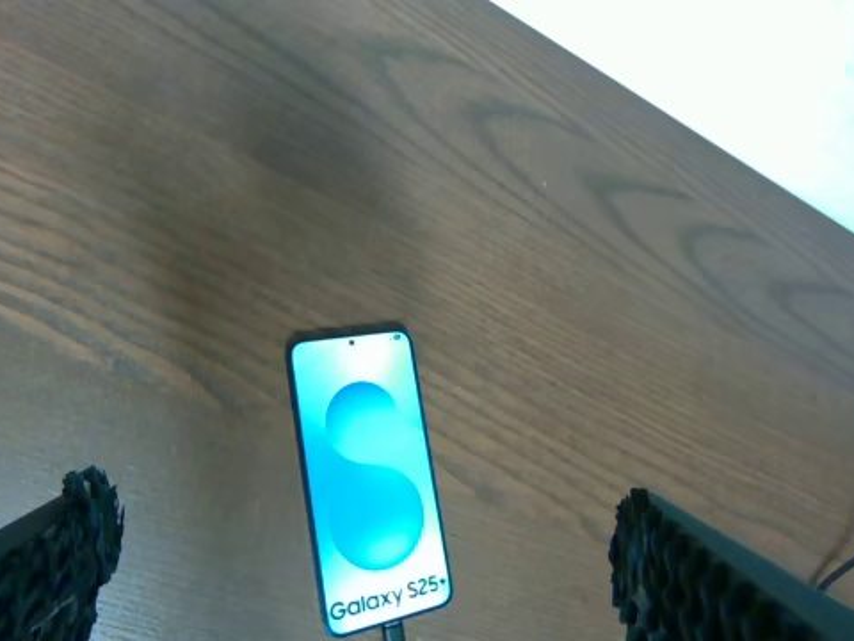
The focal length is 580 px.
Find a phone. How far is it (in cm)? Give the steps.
Pixel: (351, 364)
Endpoints: (305, 486), (430, 467)
Apparent size = √((430 − 305)² + (486 − 467)²) = 126 px
Physical size ≈ 7.2 cm
Depth = focal length × physical size / apparent size = 580 × 7.2 / 126 = 33.1 cm
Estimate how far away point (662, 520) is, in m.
0.09
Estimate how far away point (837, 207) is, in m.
0.53
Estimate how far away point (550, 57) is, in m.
0.45
